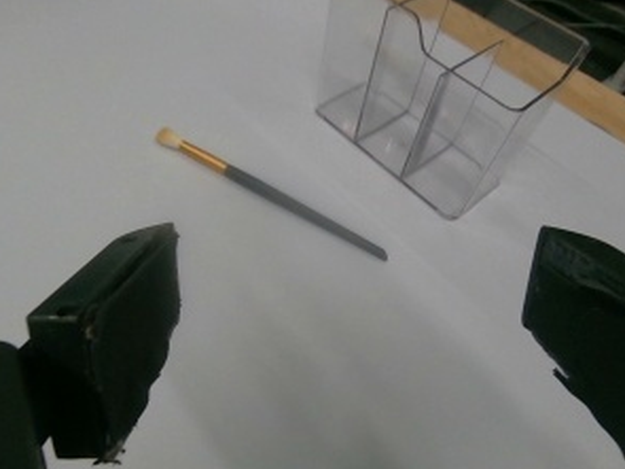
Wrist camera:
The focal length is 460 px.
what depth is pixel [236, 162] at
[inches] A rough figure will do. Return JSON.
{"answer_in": 11}

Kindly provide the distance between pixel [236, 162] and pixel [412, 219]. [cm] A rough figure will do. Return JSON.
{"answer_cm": 11}

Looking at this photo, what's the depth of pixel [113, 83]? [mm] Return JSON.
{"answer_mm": 319}

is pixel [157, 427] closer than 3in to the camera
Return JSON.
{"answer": false}

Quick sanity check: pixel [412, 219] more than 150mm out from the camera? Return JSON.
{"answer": true}

